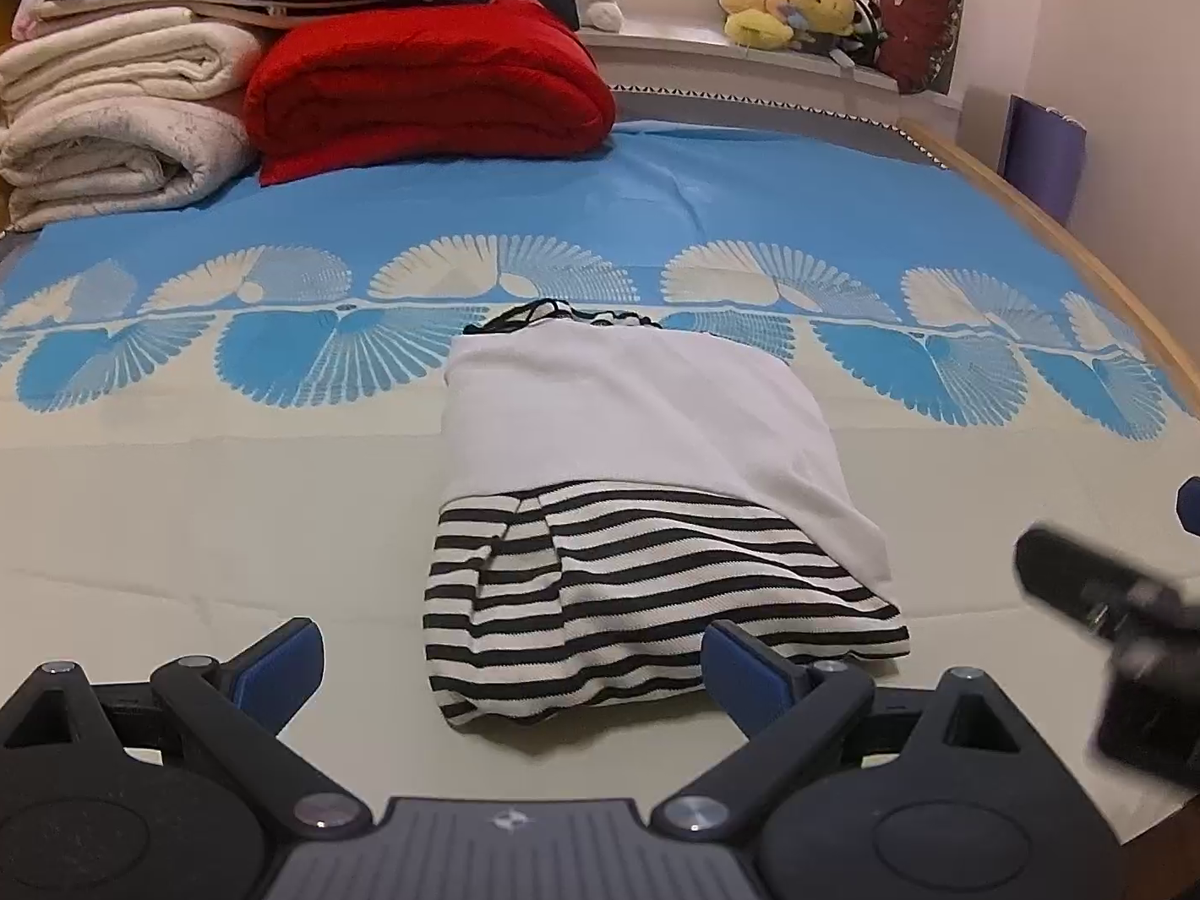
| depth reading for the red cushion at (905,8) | 0.999 meters. |
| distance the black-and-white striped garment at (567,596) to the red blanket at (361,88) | 0.855 meters. |
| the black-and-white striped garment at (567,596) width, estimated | 0.112 meters. |
